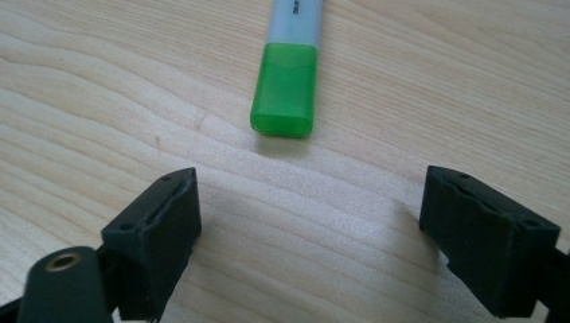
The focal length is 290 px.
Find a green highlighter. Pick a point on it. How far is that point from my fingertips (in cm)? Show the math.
Where the fingertips would meet: pixel (307, 178), depth ≈ 11.2 cm
Green highlighter: pixel (281, 117), depth ≈ 10.9 cm
Ahead = object depth − fingertip depth = 10.9 − 11.2 = -0.3 cm
Right of the fingertips ≈ -1.0 cm
Down from the fingertips ≈ -2.3 cm
Straight-line distance = √(ahead² + right² + down²) = √((-0.3)² + (-1.0)² + (-2.3)²) = 2.5 cm
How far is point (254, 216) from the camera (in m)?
0.106
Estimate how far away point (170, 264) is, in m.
0.068
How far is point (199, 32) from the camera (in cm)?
15.4
